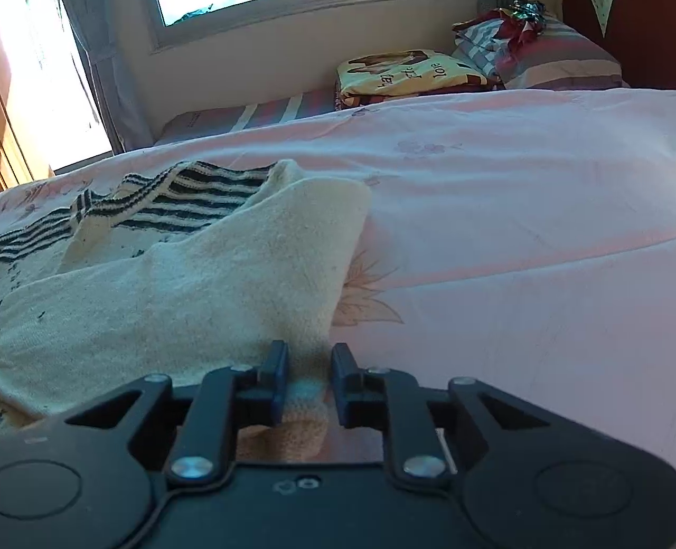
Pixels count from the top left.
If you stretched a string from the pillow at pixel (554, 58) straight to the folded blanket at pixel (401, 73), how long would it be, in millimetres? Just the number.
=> 505
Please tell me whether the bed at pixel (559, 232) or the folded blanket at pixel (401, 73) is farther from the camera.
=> folded blanket
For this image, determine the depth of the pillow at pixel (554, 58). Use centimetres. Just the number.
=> 92.3
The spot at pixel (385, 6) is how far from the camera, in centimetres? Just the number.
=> 145.6
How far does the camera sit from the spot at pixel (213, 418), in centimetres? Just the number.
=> 7.4
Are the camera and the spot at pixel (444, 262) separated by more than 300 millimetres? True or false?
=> False
